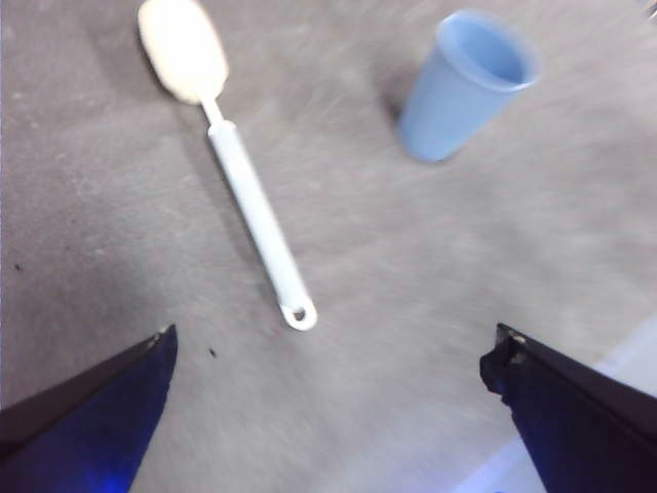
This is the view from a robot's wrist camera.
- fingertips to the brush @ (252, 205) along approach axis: 0.206 meters.
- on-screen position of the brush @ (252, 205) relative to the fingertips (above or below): Above.
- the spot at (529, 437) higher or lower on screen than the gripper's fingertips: Lower.
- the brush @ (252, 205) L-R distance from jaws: 0.060 meters left.
